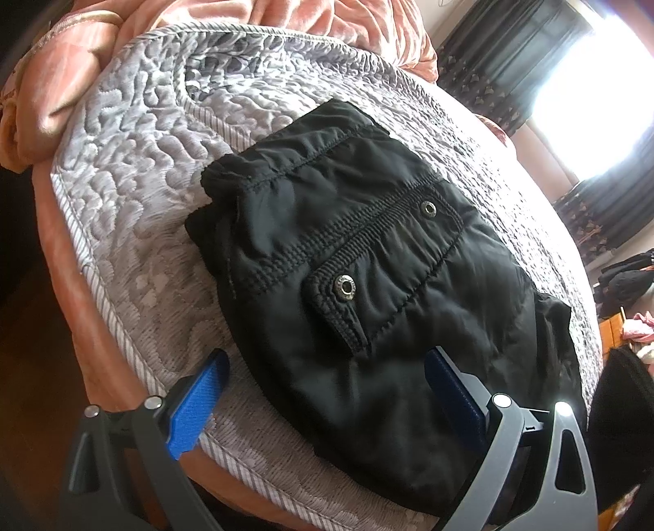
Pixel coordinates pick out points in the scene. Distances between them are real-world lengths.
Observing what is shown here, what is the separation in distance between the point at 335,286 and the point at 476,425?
0.265 ft

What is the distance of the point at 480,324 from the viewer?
137 mm

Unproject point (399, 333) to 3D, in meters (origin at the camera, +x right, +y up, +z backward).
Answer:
(0.036, -0.028, -0.119)

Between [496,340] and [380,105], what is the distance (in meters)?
0.347

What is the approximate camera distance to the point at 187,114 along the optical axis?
0.562 ft

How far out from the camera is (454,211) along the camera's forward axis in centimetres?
15.2

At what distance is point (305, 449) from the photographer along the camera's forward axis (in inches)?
4.24

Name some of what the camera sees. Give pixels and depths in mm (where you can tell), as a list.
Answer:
- black pants (368,293): 117 mm
- pink blanket (73,82)
- bed (135,171): 132 mm

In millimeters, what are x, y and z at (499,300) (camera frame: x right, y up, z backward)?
(124, -16, -148)

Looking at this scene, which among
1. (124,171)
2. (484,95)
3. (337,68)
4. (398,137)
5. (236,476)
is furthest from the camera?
(484,95)

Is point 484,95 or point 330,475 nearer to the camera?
point 330,475

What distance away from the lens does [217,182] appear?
106mm

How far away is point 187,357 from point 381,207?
13.3cm

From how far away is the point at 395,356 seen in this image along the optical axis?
11.7 cm

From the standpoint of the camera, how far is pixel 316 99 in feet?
0.777

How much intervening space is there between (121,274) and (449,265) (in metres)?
0.192

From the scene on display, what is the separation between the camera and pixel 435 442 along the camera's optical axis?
4.18 inches

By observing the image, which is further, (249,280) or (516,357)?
(516,357)
